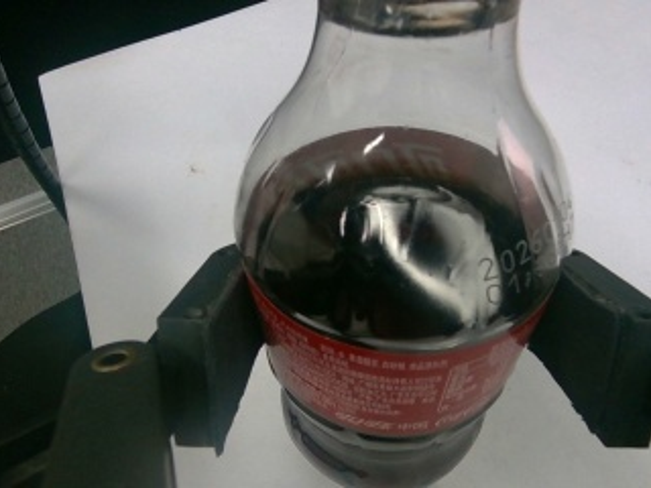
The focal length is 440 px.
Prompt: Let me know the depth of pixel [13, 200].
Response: Roughly 48.9 in

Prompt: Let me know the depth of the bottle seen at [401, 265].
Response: Roughly 2.8 in

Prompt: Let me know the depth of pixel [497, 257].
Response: Roughly 2.9 in

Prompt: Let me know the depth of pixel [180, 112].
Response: Roughly 13.3 in

